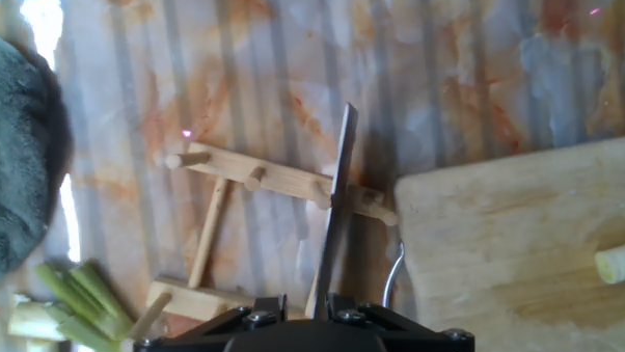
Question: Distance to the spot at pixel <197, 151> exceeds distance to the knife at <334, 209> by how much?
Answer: approx. 5.7 cm

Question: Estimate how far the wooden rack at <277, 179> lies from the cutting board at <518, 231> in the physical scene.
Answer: approx. 19.4 cm

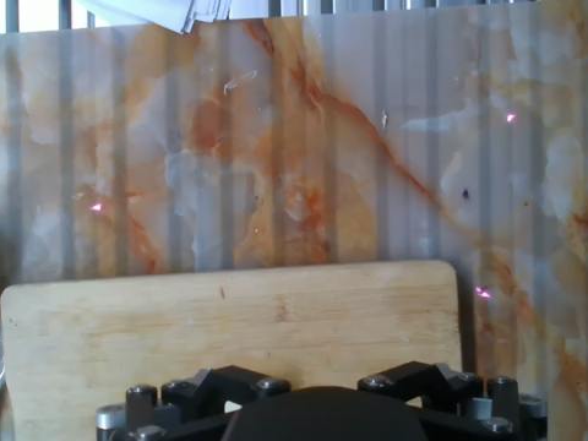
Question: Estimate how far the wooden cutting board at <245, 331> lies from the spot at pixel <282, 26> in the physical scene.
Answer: approx. 23.2 cm

